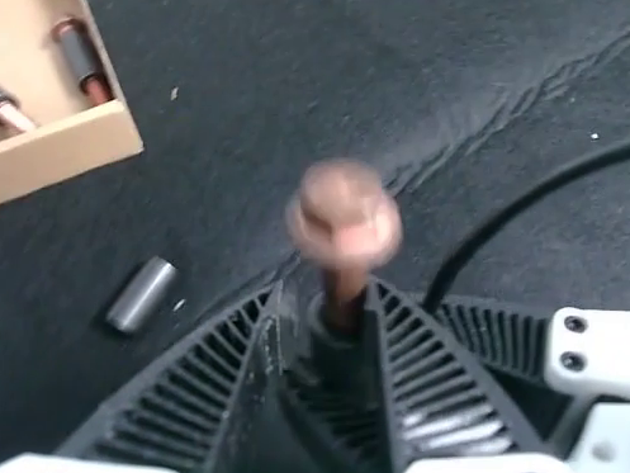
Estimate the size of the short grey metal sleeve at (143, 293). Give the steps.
Physical size ≈ 3.4 cm
Edges: (118, 328), (167, 262)
Size in pixels = √((167 - 118)² + (328 - 262)²) = 82 px
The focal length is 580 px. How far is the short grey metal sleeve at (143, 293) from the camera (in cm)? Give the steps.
Distance = focal length · physical size / size in pixels = 580 · 3.4 / 82 = 24.0 cm
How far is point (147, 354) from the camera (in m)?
0.243
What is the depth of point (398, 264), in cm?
26.6
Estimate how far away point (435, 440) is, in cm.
8.3
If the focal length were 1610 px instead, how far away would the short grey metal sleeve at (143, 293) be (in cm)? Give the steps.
Distance = focal length · physical size / size in pixels = 1610 · 3.4 / 82 = 66.8 cm
